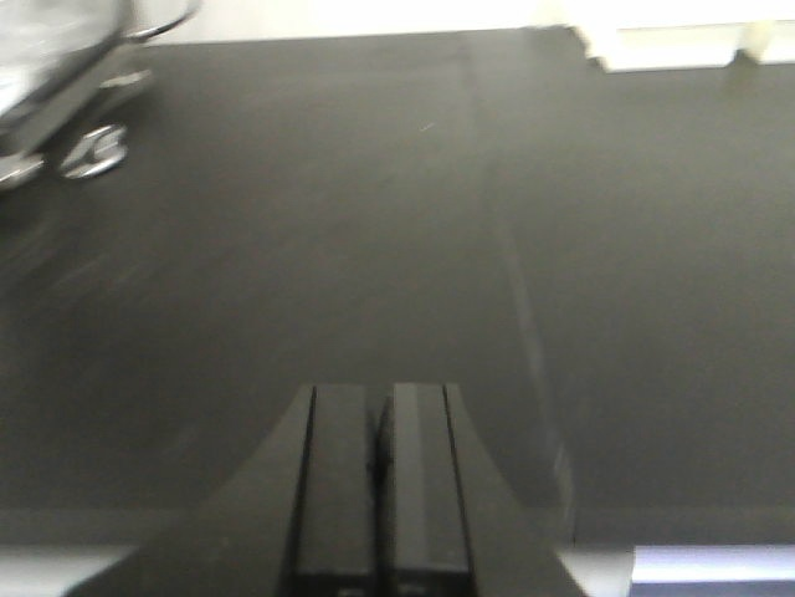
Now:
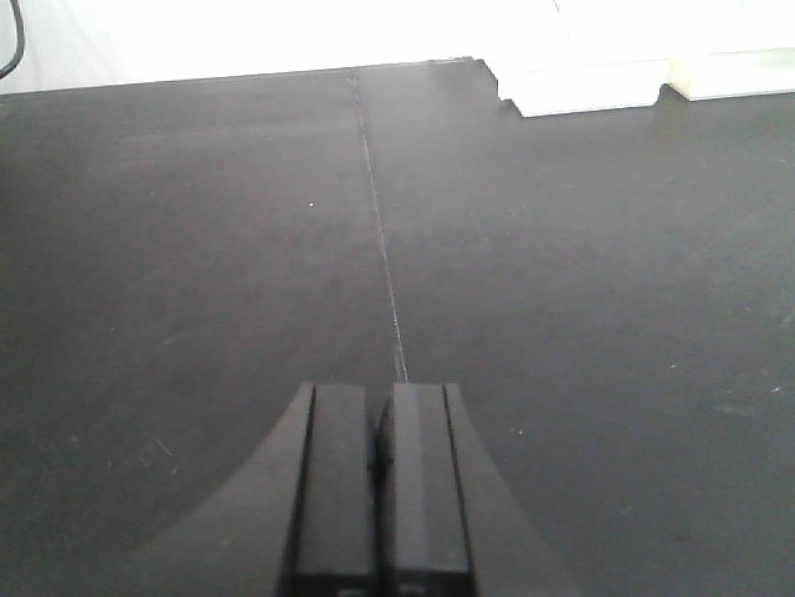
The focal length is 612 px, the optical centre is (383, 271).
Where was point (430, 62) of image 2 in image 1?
[529, 28]
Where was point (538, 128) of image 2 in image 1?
[621, 82]
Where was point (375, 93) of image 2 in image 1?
[480, 51]
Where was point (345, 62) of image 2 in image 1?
[454, 24]
